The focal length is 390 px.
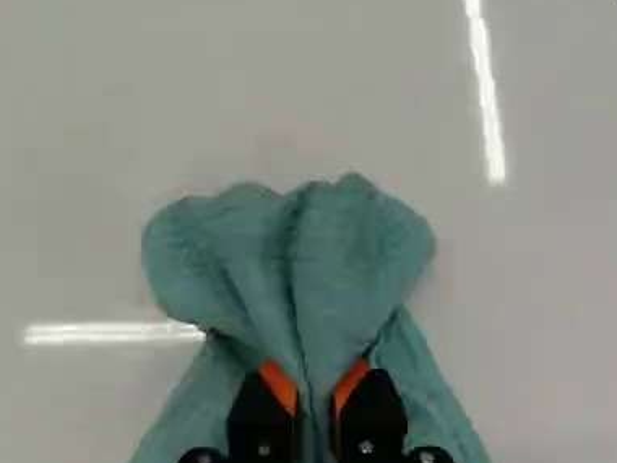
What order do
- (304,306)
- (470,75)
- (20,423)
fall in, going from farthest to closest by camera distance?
(470,75), (20,423), (304,306)

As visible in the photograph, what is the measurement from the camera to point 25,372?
20.3cm

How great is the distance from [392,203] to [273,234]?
0.068 m

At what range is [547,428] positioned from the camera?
186 millimetres

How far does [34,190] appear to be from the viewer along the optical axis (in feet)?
0.807

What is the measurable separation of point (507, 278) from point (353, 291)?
0.336 ft

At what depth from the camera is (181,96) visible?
27.2cm

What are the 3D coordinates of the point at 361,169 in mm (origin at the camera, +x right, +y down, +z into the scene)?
(33, -37, 249)

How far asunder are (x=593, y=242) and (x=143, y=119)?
28.6 centimetres

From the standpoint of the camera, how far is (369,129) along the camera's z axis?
260mm

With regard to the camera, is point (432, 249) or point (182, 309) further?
point (432, 249)

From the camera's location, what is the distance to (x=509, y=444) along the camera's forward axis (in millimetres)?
183

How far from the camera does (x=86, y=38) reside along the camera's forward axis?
29.0 cm

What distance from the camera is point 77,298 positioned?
21.9 centimetres

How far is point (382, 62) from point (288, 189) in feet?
0.367

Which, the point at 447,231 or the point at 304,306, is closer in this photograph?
the point at 304,306

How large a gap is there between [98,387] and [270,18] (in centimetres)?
26.4

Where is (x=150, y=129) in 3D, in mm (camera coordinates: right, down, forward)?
(-101, -64, 262)

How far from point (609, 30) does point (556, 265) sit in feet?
0.601

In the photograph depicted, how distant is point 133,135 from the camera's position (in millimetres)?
260

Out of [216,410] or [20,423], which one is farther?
[20,423]

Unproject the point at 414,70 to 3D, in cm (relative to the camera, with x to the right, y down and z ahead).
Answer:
(7.1, -10.5, 27.7)

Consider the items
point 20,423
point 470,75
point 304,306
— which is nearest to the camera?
point 304,306
